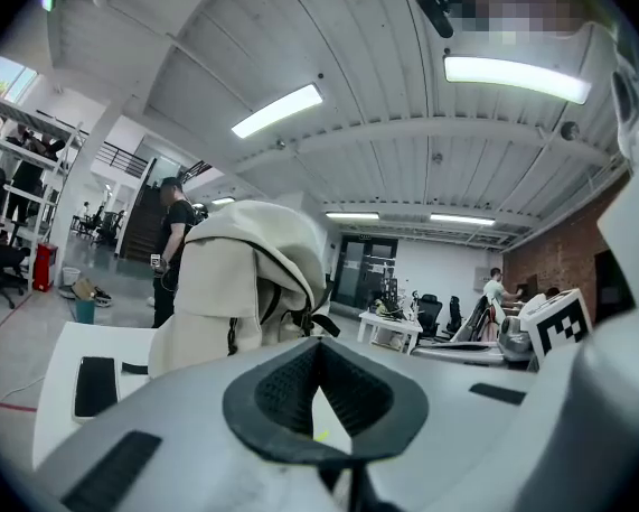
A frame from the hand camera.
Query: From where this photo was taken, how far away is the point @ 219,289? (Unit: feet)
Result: Roughly 0.7 feet.
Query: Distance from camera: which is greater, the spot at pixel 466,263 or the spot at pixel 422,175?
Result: The spot at pixel 466,263.
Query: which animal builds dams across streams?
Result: beavers build dams across streams.
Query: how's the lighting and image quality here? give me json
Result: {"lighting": "bright, from long ceiling lights", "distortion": "strong fisheye curve", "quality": "a bit soft, with a pixelated patch at the top"}
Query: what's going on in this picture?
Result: a wide-angle view past a gripper shows a cream-colored backpack on a white table, in a big workshop-like room with a few people around.
